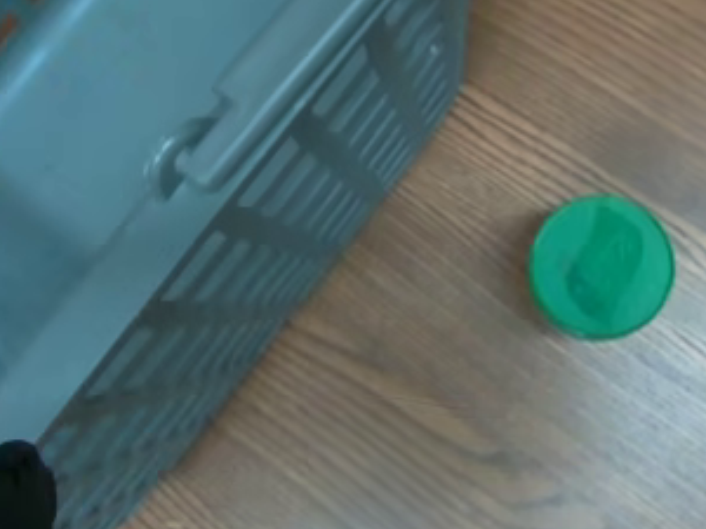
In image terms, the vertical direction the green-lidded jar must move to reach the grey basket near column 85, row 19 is up.
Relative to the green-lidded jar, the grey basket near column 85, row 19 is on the left in the image.
